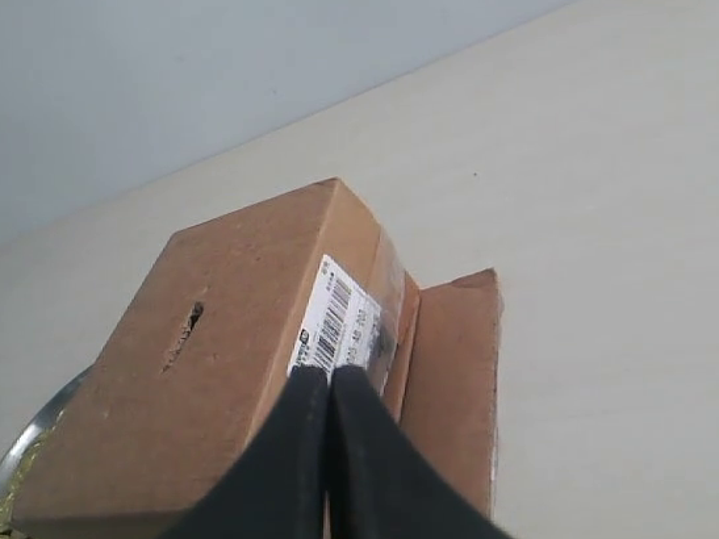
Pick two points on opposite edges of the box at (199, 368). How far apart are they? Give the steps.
Actual size ≈ 20.5 cm
Edges: (38, 458), (396, 260)
Size in pixels = √((396 − 38)² + (458 − 260)²) = 409 px
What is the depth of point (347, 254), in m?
0.333
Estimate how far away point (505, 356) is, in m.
0.340
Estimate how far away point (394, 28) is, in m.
0.644
